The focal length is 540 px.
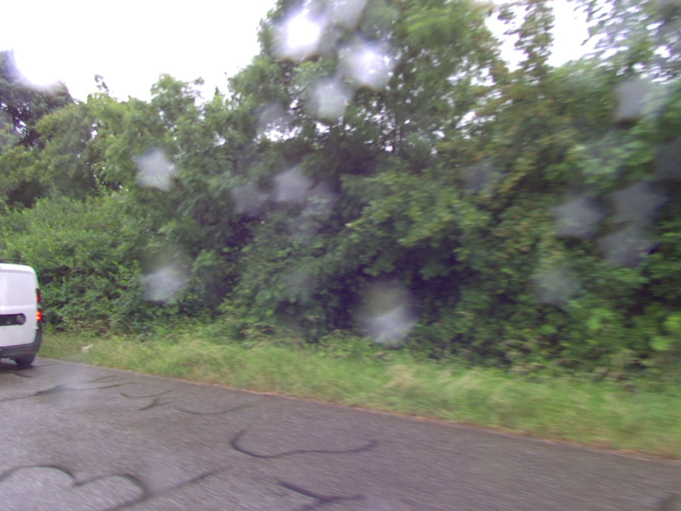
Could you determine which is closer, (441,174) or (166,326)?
(441,174)

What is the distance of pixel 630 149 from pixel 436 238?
8.25 ft

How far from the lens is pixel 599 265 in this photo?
7337 mm

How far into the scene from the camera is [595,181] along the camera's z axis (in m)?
8.40

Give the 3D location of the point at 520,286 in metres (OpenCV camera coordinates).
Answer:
(2.47, 0.43, 7.71)

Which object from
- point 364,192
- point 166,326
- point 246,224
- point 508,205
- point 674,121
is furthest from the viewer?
point 246,224

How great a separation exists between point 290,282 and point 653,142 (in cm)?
541

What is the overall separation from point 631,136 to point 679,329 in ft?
8.23

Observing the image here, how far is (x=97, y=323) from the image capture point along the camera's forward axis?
1074 centimetres

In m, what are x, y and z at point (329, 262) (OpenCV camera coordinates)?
(-0.19, 0.11, 8.72)

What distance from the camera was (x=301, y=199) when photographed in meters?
11.4

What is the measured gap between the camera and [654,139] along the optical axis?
7.06 meters

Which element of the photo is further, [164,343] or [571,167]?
[164,343]

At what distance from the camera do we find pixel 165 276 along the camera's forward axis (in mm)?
10578

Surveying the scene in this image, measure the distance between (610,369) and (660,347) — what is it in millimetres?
711

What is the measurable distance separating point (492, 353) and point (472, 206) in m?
2.24

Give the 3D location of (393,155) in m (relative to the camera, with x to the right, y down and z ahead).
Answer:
(0.88, -1.68, 9.41)

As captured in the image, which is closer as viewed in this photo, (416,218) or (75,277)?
(416,218)

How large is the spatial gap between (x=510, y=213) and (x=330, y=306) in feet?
11.1

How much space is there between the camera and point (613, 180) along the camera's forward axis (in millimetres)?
7316

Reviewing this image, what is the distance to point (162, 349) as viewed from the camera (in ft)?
28.8

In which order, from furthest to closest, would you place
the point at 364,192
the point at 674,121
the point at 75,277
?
the point at 75,277
the point at 364,192
the point at 674,121

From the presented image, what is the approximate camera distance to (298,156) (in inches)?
394
